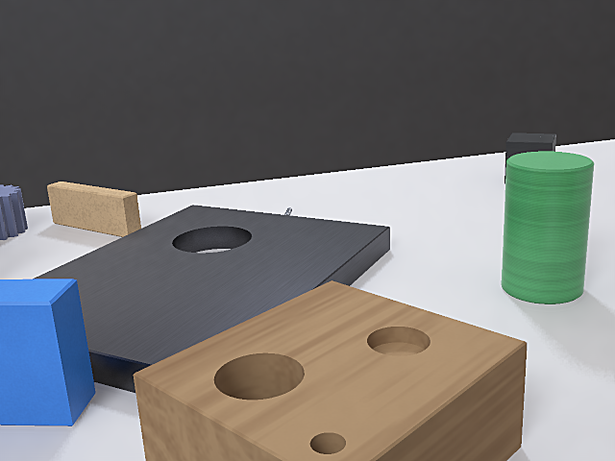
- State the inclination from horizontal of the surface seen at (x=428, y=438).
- 90 deg
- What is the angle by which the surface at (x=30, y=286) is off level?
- 0 deg
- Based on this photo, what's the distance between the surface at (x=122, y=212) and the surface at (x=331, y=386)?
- 23.6 centimeters
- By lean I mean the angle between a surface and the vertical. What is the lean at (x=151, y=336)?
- 90 deg
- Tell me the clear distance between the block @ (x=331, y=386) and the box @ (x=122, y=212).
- 17.9 centimeters
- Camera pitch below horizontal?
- 19 deg
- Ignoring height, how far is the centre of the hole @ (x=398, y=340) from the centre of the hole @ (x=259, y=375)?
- 3.9 centimeters
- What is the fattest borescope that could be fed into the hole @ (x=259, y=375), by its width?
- 2.2 centimeters
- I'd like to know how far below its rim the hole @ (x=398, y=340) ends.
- 0.5 centimeters
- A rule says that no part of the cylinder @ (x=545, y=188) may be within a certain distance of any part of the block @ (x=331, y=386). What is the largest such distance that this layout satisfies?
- 8.5 centimeters
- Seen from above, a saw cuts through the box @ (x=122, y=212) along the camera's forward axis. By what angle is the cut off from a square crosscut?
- 33 deg
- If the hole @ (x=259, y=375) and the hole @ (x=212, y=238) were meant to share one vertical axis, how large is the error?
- 16.6 centimeters
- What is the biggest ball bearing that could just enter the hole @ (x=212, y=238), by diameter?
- 3.8 centimeters
